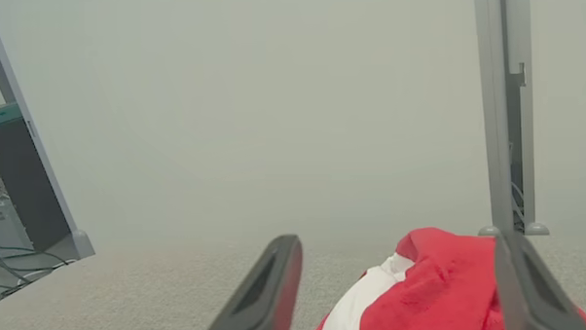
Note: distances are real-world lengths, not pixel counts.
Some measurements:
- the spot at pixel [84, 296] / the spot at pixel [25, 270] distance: 56in
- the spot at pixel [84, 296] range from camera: 21in
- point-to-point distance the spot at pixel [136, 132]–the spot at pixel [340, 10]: 20in
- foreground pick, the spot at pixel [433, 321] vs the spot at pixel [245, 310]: The spot at pixel [245, 310]
